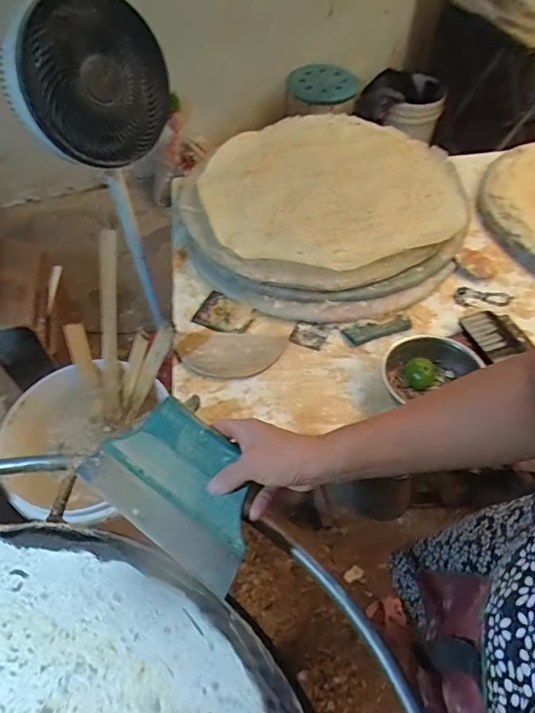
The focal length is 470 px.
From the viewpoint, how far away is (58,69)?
813mm

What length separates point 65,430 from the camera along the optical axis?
34.37 inches

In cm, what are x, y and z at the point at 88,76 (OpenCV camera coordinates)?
(-32.3, -50.7, 85.8)

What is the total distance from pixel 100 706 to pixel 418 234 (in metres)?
0.883

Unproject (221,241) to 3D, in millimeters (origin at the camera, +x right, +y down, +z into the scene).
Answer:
(-96, -242, 992)

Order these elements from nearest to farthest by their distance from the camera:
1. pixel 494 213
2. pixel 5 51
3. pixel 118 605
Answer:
pixel 118 605 < pixel 5 51 < pixel 494 213

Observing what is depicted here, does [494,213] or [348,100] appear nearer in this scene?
[494,213]

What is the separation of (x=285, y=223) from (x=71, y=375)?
55.3 centimetres

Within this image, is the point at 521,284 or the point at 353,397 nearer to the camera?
the point at 353,397

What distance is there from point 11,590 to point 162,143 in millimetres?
2083

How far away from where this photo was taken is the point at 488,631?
28.3 cm

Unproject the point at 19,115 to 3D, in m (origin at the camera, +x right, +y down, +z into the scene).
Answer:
(-0.432, -0.420, 0.826)

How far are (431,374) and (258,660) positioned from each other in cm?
52.4

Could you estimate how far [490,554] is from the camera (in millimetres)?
523

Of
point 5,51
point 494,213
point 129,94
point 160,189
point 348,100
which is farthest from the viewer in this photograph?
point 160,189

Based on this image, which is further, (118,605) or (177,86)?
(177,86)

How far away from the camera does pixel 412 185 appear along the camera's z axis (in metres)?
1.090

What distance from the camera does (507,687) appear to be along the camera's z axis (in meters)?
0.258

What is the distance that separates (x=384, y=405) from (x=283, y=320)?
0.260m

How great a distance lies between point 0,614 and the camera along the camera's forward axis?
0.463 metres

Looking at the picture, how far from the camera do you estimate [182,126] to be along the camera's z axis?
2.178m

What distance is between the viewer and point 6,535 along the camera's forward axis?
0.511m

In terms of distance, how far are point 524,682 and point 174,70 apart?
2.391 m
